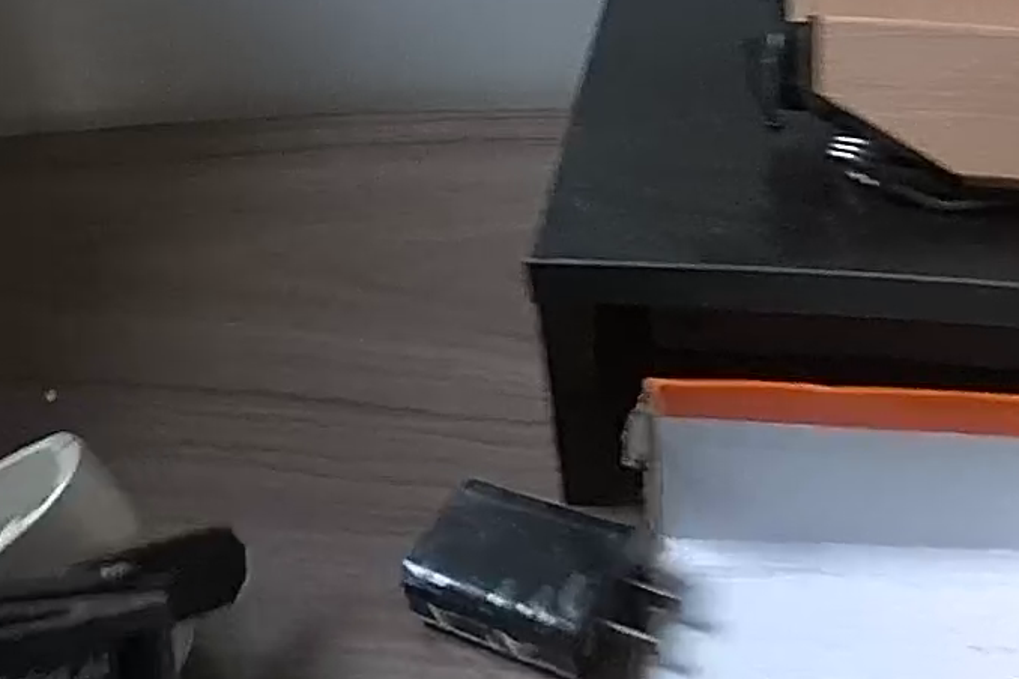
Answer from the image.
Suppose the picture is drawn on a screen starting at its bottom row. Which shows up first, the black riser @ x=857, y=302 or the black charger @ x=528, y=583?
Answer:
the black charger
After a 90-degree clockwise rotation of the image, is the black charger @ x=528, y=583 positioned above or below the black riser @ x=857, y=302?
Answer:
above
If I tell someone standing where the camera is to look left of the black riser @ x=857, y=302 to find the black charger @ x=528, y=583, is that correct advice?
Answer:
yes
